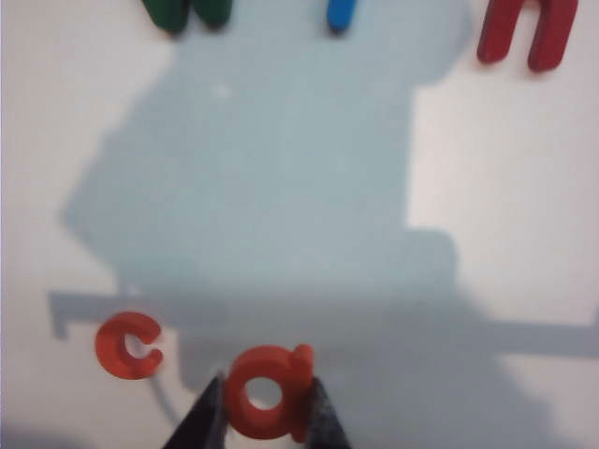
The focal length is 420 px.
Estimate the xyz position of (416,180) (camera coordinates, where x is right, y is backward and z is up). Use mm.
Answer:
(33, -126, 13)

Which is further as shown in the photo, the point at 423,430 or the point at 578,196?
the point at 423,430

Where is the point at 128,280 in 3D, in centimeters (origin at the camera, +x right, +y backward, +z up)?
(-6.0, -14.5, -1.9)

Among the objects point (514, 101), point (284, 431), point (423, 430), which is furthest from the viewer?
point (423, 430)

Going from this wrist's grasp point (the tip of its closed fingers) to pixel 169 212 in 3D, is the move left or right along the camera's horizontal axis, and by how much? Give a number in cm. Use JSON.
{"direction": "left", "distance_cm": 3.5}

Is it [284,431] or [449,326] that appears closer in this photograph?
[284,431]

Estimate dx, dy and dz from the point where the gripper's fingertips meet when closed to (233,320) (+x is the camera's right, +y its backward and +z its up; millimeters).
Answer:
(-15, -48, 4)

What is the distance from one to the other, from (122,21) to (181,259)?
74 mm

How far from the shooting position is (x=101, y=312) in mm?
149

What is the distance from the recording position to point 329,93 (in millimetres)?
123

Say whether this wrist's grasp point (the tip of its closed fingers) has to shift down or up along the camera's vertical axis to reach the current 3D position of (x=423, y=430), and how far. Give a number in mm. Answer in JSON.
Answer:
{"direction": "down", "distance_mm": 33}

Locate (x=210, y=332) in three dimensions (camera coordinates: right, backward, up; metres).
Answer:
(-0.032, -0.146, -0.037)

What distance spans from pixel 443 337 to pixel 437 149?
2.34 inches

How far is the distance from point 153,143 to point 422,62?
0.273 feet

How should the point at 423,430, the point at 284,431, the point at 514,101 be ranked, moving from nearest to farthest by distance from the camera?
the point at 284,431 < the point at 514,101 < the point at 423,430

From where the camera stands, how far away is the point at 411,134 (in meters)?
0.123

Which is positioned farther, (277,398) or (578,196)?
(277,398)

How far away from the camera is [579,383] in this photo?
134mm

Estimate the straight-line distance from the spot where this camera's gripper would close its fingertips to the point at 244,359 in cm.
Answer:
0.8

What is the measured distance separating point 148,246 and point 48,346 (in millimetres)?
58

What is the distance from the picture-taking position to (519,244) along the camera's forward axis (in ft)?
0.415

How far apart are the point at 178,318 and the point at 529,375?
0.381ft

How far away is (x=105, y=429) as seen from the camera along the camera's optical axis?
162mm

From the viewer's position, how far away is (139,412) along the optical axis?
0.158m

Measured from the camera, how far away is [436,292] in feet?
0.436

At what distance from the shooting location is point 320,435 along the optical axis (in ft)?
0.259
